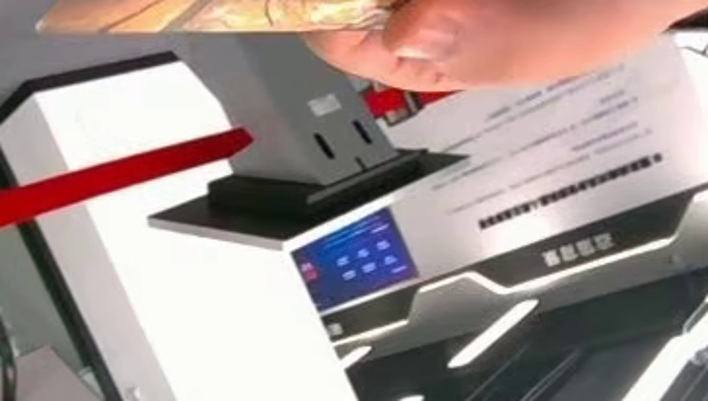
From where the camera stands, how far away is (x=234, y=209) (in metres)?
1.307

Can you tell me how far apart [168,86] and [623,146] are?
393.7 centimetres

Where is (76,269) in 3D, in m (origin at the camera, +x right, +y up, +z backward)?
(-1.136, -0.280, -3.329)

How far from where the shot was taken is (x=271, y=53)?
1.357 metres

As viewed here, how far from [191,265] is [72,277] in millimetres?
501

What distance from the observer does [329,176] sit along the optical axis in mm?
1331

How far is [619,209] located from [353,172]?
5611 mm

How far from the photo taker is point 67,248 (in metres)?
3.322

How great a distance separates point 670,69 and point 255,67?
5.622 m

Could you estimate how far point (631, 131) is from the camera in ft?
21.365

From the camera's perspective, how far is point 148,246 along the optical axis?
3261 millimetres

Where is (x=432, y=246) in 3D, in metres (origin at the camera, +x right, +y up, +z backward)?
(0.650, -0.398, -7.147)

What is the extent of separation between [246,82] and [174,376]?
2.088 m

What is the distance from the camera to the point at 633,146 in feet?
21.391

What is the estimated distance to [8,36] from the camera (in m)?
2.955

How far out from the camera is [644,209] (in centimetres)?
647.6

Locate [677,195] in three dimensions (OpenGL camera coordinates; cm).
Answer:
(236.7, 1.6, -641.9)

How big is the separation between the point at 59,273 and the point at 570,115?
4.420 metres
